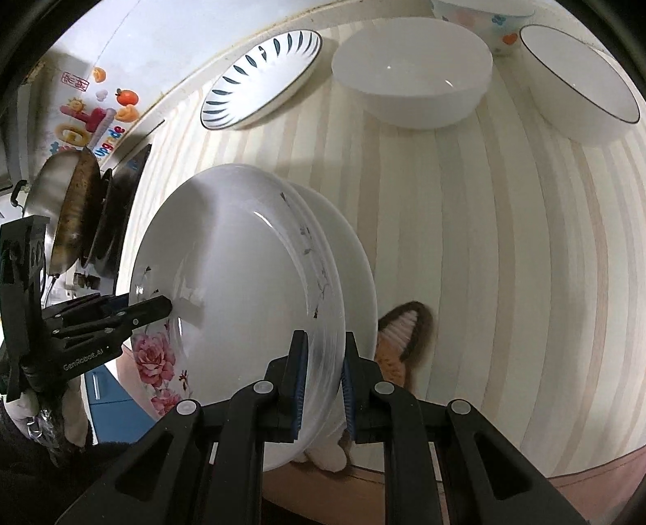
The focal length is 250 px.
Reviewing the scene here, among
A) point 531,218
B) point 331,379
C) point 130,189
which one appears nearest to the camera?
point 331,379

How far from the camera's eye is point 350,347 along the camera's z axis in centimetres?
9.2

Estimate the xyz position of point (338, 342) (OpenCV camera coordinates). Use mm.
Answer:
(6, 30, 91)

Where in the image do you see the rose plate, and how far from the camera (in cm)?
(241, 282), 16.1 cm

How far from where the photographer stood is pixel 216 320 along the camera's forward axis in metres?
0.17

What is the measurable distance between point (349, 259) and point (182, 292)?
140 mm

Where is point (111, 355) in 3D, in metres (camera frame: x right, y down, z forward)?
(-0.170, 0.072, 0.140)

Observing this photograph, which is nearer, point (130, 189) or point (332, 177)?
point (332, 177)

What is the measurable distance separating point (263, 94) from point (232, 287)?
23.8 cm

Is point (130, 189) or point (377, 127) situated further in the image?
point (130, 189)

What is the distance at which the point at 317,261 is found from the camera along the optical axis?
101mm

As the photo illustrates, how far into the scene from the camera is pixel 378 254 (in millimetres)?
163

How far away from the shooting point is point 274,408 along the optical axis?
6.6 cm

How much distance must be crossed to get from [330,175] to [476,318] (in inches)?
5.70

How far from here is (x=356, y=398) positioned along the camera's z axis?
0.07m

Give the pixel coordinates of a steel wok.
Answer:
(65, 208)

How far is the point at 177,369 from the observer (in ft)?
0.56

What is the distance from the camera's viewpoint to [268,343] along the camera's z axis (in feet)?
0.48

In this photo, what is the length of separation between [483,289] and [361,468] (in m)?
0.15
